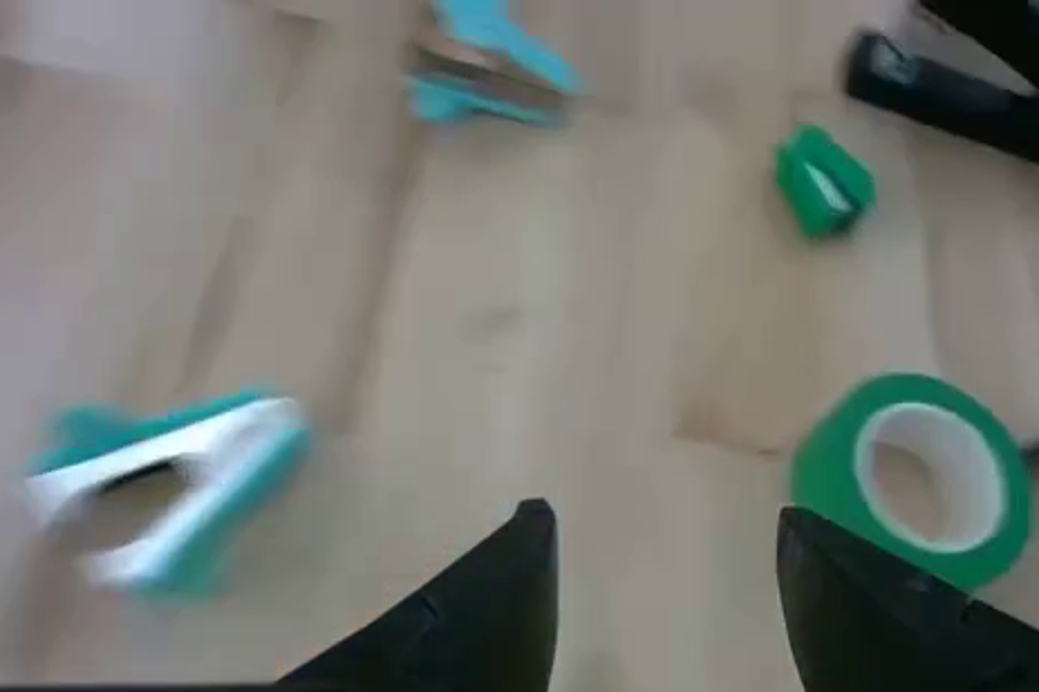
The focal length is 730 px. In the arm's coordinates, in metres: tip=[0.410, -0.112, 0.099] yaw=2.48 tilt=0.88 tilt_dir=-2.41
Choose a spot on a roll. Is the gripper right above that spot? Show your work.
Roll: pixel (916, 475)
Where the gripper would land: (557, 672)
Gap right in the picture ≈ 0.126 m
Gap up in the picture ≈ 0.070 m
Picture right, in the arm's axes = (cos(yaw), sin(yaw)) = (cos(2.48), sin(2.48)) = (-0.789, 0.614)
Picture up, in the arm's axes = (-sin(yaw), cos(yaw)) = (-0.614, -0.789)
Move = gap right × picture right + gap up × picture up = 0.126 × (-0.789, 0.614) + 0.070 × (-0.614, -0.789) = (-0.142, 0.022) m
New position = tip + move = (0.410, -0.112) + (-0.142, 0.022) = (0.268, -0.090) m
Distance to move = √((-0.142)² + 0.022²) = 0.144 m
Lined up (within 0.02 m)? 0.144 ≥ 0.02, so no
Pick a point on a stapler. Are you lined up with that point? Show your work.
Stapler: pixel (995, 97)
Where the gripper would land: (557, 672)
Gap right in the picture ≈ 0.170 m
Gap up in the picture ≈ 0.229 m
Picture right, in the arm's axes = (cos(yaw), sin(yaw)) = (cos(2.48), sin(2.48)) = (-0.789, 0.614)
Picture up, in the arm's axes = (-sin(yaw), cos(yaw)) = (-0.614, -0.789)
Move = gap right × picture right + gap up × picture up = 0.170 × (-0.789, 0.614) + 0.229 × (-0.614, -0.789) = (-0.275, -0.076) m
New position = tip + move = (0.410, -0.112) + (-0.275, -0.076) = (0.135, -0.188) m
Distance to move = √((-0.275)² + (-0.076)²) = 0.285 m
Lined up (within 0.02 m)? 0.285 ≥ 0.02, so no
